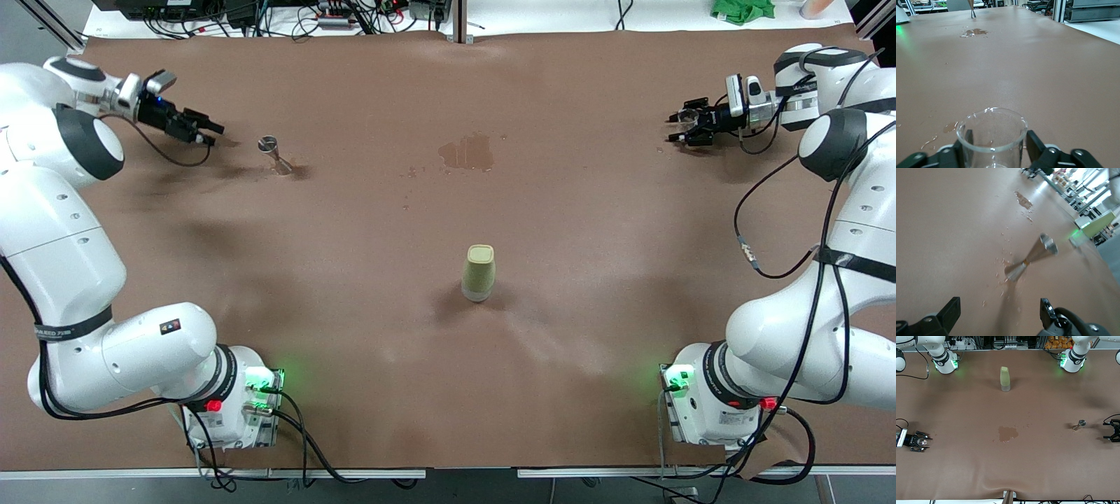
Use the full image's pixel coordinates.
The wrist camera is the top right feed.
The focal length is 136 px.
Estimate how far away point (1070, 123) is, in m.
0.172
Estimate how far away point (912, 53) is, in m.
0.434
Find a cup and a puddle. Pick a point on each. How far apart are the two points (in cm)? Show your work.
Cup: pixel (991, 135), depth ≈ 15.3 cm
Puddle: pixel (974, 32), depth ≈ 60.2 cm
Difference in the image plane ≈ 31.5 cm
Depth difference = 60.2 - 15.3 = 44.9 cm
Distance = √(difference in the image plane² + depth difference²) = √(31.5² + 44.9²) = 54.8 cm
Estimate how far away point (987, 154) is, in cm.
11.3
